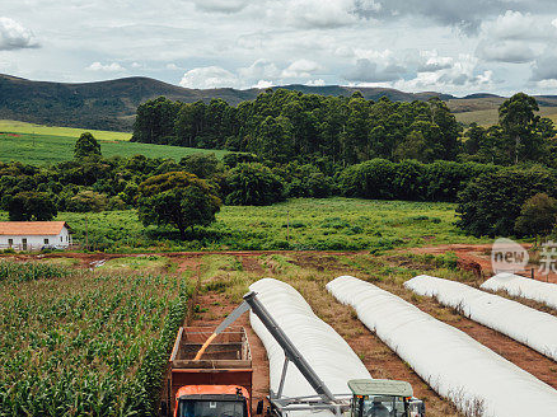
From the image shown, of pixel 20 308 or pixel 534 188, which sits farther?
pixel 534 188

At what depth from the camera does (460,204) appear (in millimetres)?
59009

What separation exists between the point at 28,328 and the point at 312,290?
49.9 feet

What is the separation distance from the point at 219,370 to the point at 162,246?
38106 millimetres

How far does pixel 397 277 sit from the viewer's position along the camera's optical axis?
35894 millimetres

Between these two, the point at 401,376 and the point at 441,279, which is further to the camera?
the point at 441,279

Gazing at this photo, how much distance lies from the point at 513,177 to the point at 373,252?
17.5m

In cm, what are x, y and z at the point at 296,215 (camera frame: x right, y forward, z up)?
(208, 7003, -91)

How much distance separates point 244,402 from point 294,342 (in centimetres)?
657

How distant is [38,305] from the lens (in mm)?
23404

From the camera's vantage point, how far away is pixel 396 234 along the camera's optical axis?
56.0 m

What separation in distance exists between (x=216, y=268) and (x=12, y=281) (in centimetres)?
1245

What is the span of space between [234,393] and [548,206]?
44162 millimetres

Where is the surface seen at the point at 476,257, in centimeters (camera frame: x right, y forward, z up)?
(1420, 4420, -359)

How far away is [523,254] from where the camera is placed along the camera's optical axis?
4360 centimetres

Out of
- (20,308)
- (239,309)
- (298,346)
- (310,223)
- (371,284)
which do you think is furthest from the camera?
(310,223)

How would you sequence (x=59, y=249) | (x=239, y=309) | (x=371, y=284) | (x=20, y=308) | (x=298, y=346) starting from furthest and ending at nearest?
(x=59, y=249), (x=371, y=284), (x=20, y=308), (x=298, y=346), (x=239, y=309)

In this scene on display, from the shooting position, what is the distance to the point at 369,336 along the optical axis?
23.8m

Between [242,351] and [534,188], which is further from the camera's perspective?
[534,188]

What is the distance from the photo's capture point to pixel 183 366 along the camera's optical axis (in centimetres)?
1469

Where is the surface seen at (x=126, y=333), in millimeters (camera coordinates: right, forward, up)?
(-4910, 19394, -4058)

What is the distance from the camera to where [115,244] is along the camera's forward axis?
167ft

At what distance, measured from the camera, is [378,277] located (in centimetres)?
3571
